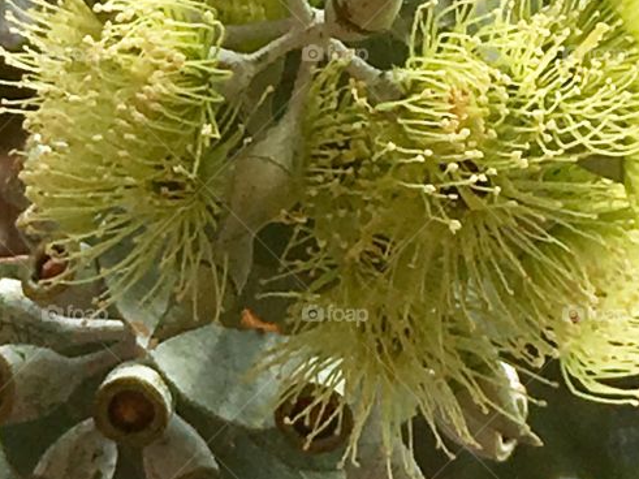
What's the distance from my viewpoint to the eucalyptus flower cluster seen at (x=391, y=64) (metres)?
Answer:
0.192
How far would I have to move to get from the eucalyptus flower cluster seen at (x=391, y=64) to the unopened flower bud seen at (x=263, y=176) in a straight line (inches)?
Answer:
0.7
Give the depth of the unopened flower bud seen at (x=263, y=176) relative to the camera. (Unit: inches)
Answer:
7.1
